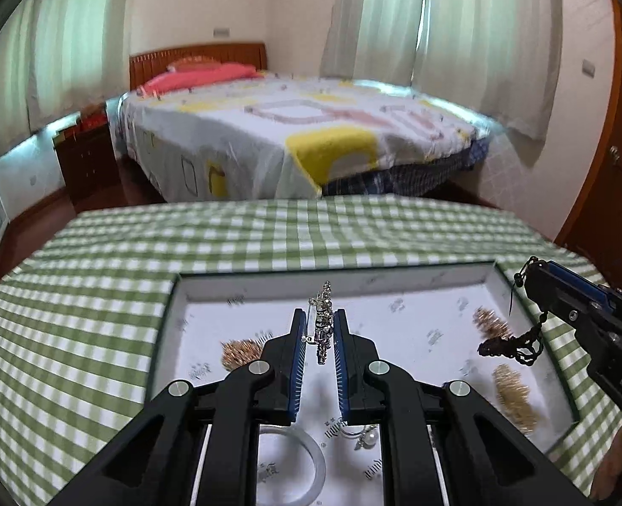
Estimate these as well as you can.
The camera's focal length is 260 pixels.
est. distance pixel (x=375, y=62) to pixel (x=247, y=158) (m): 1.522
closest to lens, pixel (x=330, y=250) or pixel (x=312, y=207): pixel (x=330, y=250)
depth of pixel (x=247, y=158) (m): 0.426
